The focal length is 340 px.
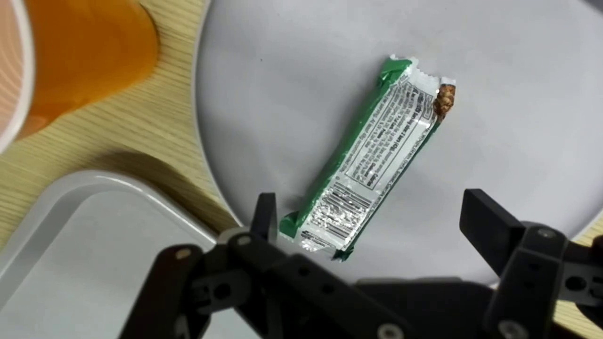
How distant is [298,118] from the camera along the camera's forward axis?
21.6cm

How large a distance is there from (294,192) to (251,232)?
0.12m

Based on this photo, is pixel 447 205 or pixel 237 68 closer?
pixel 237 68

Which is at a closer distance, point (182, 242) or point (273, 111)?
point (273, 111)

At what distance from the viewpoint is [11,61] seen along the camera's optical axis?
0.325 ft

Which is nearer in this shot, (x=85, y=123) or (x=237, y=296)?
(x=237, y=296)

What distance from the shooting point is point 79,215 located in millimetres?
244

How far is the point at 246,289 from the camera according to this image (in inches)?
4.20

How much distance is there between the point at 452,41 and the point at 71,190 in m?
0.25

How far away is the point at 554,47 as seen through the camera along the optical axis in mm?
197

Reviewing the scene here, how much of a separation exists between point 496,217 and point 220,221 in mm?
176

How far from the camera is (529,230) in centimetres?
11.4

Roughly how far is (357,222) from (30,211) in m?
0.22

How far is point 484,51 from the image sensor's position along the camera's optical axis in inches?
7.85

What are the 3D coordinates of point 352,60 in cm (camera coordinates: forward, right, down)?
(20.4, 2.8, -6.2)

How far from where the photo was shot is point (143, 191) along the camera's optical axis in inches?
8.70

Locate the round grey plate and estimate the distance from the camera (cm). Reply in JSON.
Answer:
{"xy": [523, 141], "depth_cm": 21.4}

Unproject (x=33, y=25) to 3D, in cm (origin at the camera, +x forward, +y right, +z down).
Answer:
(9.6, -7.6, -3.9)
